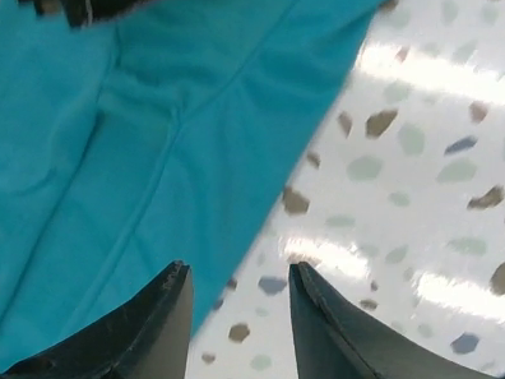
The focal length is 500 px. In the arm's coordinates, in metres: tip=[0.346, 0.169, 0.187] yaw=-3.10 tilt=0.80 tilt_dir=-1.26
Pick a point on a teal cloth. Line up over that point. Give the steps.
Teal cloth: pixel (133, 144)
Spot straight below the gripper: (312, 211)
Offset right in the image ≈ -0.116 m
Offset up in the image ≈ 0.041 m
Image right, in the arm's axes = (cos(yaw), sin(yaw)) = (cos(-3.10), sin(-3.10)) = (-0.999, -0.042)
Image up, in the arm's axes = (-sin(yaw), cos(yaw)) = (0.042, -0.999)
Move = offset right × image right + offset up × image up = -0.116 × (-0.999, -0.042) + 0.041 × (0.042, -0.999) = (0.118, -0.036) m
Goal = tip + move = (0.346, 0.169) + (0.118, -0.036) = (0.464, 0.133) m
Distance to move = √(0.118² + (-0.036)²) = 0.123 m
Lined up before the move (within 0.02 m)? 0.123 ≥ 0.02, so no
